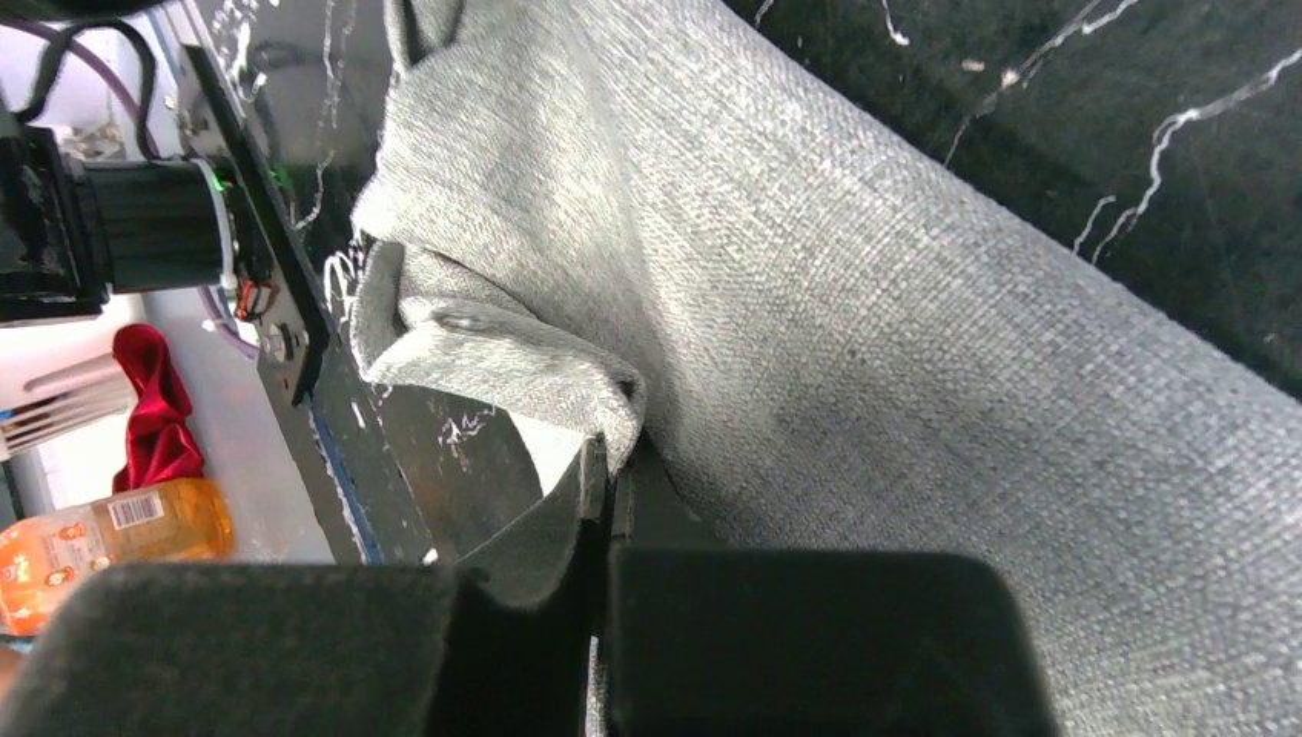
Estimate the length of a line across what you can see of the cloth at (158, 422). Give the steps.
Actual span ≈ 13.5 cm
Edges: (158, 332), (158, 481)
Span in the image = 481 − 332 = 149 px
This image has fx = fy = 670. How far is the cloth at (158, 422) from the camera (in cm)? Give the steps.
Depth = focal length × actual span ÷ span in the image = 670 × 13.5 ÷ 149 = 60.7 cm
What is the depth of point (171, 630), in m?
0.03
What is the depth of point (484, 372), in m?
0.13
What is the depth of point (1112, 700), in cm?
8.6
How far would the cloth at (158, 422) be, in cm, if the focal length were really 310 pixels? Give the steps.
Depth = focal length × actual span ÷ span in the image = 310 × 13.5 ÷ 149 = 28.1 cm
